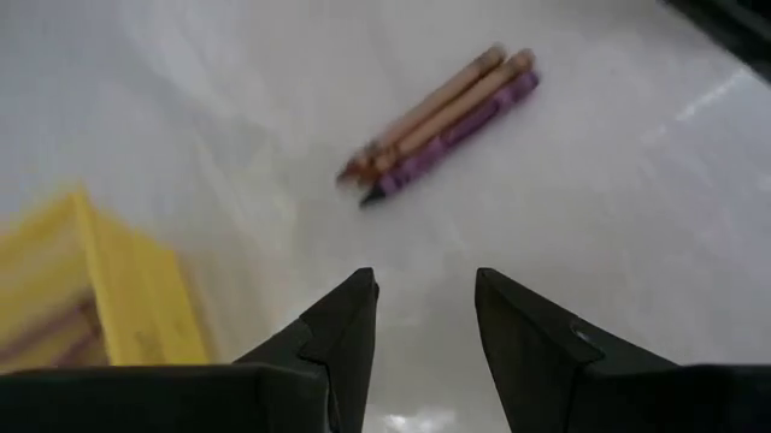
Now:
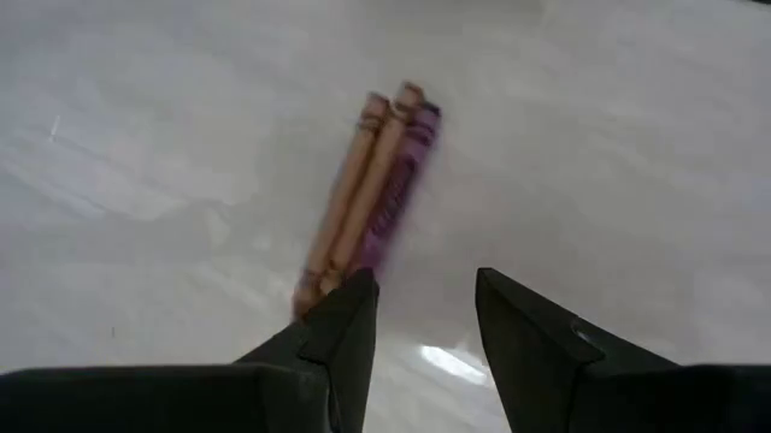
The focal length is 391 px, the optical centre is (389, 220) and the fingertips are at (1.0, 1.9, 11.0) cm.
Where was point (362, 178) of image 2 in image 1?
[454, 100]
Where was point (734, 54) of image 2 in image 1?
out of view
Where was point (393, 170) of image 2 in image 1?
[482, 103]
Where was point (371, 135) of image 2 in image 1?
[477, 74]
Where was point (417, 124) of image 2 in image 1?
[517, 82]
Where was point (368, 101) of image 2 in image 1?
[490, 49]
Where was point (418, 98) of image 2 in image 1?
[528, 64]
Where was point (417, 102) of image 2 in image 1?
[525, 67]
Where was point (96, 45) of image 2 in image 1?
out of view
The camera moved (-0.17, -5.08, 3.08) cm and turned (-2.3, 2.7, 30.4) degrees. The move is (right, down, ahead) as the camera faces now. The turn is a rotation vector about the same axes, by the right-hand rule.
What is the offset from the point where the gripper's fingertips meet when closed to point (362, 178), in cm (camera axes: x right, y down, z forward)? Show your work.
Match in image 1: (454, 100)
Lens distortion: small
With the camera's turn undone = (454, 100) rotated by (2.3, -2.7, -30.4) degrees = (362, 72)
Shift in y = 72 − 178 = -106 px
Pixels from centre = 72 − 220 = -148 px
Depth = (focal length × move down − pixels from centre × move ahead) / shift = (391 × (-5.08) − (-148) × 3.08) / (-106) = (-1986.28 − (-455.84)) / (-106) = -1530.44 / (-106) = 14.4 cm
Right of the camera = (x − centre x) × depth / focal length = (362 − 389) × 14.4 / 391 = -1.0 cm
Down from the camera = (y − centre y) × depth / focal length = (178 − 220) × 14.4 / 391 = -1.5 cm
From the fingertips = (right, down, depth) − fingertips = (-1.0, -1.5, 14.4) − (1.0, 1.9, 11.0) = (-2.0, -3.4, 3.4) cm
Between the fingers? no
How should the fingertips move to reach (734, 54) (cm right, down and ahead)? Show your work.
Match in image 1: out of view, so can't triangulate
Depth by eye ≈ 11.7 cm
Right of the camera ≈ 10.5 cm
Down from the camera ≈ -5.0 cm
From the fingertips = (right, down, depth) − fingertips = (10.5, -5.0, 11.7) − (1.0, 1.9, 11.0) = (9.5, -6.9, 0.7) cm
Between the fingers? no
